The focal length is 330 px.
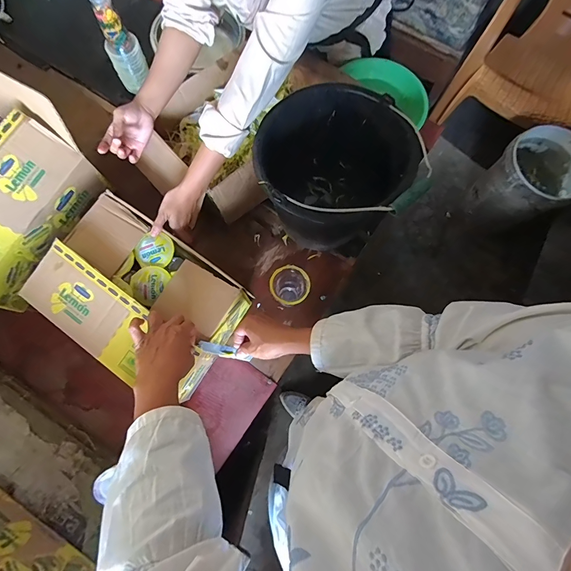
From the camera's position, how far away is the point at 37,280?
0.57m

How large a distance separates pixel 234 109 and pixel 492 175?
1264 mm

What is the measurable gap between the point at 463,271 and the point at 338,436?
1.44 meters

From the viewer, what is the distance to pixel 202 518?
0.32 m

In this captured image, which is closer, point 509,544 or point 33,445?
point 509,544

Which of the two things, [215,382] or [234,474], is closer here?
[215,382]

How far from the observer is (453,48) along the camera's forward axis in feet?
4.41

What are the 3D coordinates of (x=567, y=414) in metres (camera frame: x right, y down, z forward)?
(0.165, 0.075, 0.192)

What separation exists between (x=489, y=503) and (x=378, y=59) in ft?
2.85

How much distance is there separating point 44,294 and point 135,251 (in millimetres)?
163

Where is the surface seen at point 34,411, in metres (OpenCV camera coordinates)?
(-0.474, 0.238, 0.624)

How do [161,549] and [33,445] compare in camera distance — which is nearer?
[161,549]

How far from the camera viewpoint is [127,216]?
619 millimetres

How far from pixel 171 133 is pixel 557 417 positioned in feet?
2.65

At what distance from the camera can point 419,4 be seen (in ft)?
4.39

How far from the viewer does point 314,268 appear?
728mm

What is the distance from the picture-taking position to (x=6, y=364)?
0.65 metres

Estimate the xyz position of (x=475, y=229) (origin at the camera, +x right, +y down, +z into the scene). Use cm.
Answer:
(85.0, -24.8, 147.3)

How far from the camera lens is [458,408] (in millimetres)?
240

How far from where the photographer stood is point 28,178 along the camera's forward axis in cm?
59.7

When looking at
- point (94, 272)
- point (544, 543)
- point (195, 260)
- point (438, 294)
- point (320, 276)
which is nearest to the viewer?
point (544, 543)

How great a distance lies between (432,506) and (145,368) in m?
0.36

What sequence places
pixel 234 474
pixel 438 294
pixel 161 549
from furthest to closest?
pixel 438 294 > pixel 234 474 > pixel 161 549
